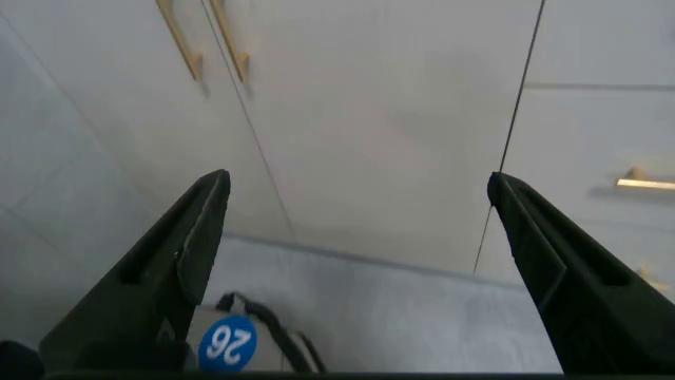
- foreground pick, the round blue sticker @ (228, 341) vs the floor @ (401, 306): The round blue sticker.
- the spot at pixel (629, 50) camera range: 0.342 m.
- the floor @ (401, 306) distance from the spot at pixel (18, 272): 0.791 m.
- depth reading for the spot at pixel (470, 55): 0.390 m.
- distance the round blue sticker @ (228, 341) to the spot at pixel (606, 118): 0.631 m.
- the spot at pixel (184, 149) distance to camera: 0.713 m.
